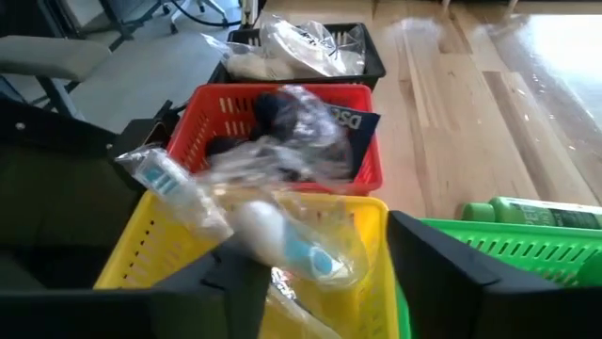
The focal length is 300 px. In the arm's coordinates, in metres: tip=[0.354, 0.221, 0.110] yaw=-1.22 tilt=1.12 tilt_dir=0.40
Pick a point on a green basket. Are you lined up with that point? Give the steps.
Green basket: pixel (548, 250)
Spot straight below the gripper: (339, 317)
Gap right in the image ≈ 0.128 m
Gap up in the image ≈ 0.027 m
Image right, in the arm's axes = (cos(yaw), sin(yaw)) = (cos(-1.22), sin(-1.22)) = (0.344, -0.939)
Image up, in the arm's axes = (-sin(yaw), cos(yaw)) = (0.939, 0.344)
Move = gap right × image right + gap up × image up = 0.128 × (0.344, -0.939) + 0.027 × (0.939, 0.344) = (0.069, -0.111) m
Target = tip + move = (0.354, 0.221) + (0.069, -0.111) = (0.423, 0.110) m
Length of the move = √(0.069² + (-0.111)²) = 0.131 m
Lined up (within 0.02 m)? 0.131 ≥ 0.02, so no
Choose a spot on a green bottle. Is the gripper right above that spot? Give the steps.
Green bottle: pixel (504, 210)
Spot straight below the gripper: (339, 317)
Gap right in the image ≈ 0.121 m
Gap up in the image ≈ 0.064 m
Image right, in the arm's axes = (cos(yaw), sin(yaw)) = (cos(-1.22), sin(-1.22)) = (0.344, -0.939)
Image up, in the arm's axes = (-sin(yaw), cos(yaw)) = (0.939, 0.344)
Move = gap right × image right + gap up × image up = 0.121 × (0.344, -0.939) + 0.064 × (0.939, 0.344) = (0.102, -0.092) m
Target = tip + move = (0.354, 0.221) + (0.102, -0.092) = (0.456, 0.129) m
Length of the move = √(0.102² + (-0.092)²) = 0.137 m
Lined up (within 0.02 m)? 0.137 ≥ 0.02, so no
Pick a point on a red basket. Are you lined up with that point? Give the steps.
Red basket: pixel (218, 114)
Spot straight below the gripper: (339, 317)
Gap right in the image ≈ -0.099 m
Gap up in the image ≈ 0.164 m
Image right, in the arm's axes = (cos(yaw), sin(yaw)) = (cos(-1.22), sin(-1.22)) = (0.344, -0.939)
Image up, in the arm's axes = (-sin(yaw), cos(yaw)) = (0.939, 0.344)
Move = gap right × image right + gap up × image up = -0.099 × (0.344, -0.939) + 0.164 × (0.939, 0.344) = (0.120, 0.149) m
Target = tip + move = (0.354, 0.221) + (0.120, 0.149) = (0.474, 0.370) m
Length of the move = √(0.120² + 0.149²) = 0.191 m
Lined up (within 0.02 m)? 0.191 ≥ 0.02, so no
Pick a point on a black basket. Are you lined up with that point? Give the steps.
Black basket: pixel (243, 36)
Spot straight below the gripper: (339, 317)
Gap right in the image ≈ -0.087 m
Gap up in the image ≈ 0.272 m
Image right, in the arm's axes = (cos(yaw), sin(yaw)) = (cos(-1.22), sin(-1.22)) = (0.344, -0.939)
Image up, in the arm's axes = (-sin(yaw), cos(yaw)) = (0.939, 0.344)
Move = gap right × image right + gap up × image up = -0.087 × (0.344, -0.939) + 0.272 × (0.939, 0.344) = (0.225, 0.175) m
Target = tip + move = (0.354, 0.221) + (0.225, 0.175) = (0.579, 0.396) m
Length of the move = √(0.225² + 0.175²) = 0.285 m
Lined up (within 0.02 m)? 0.285 ≥ 0.02, so no
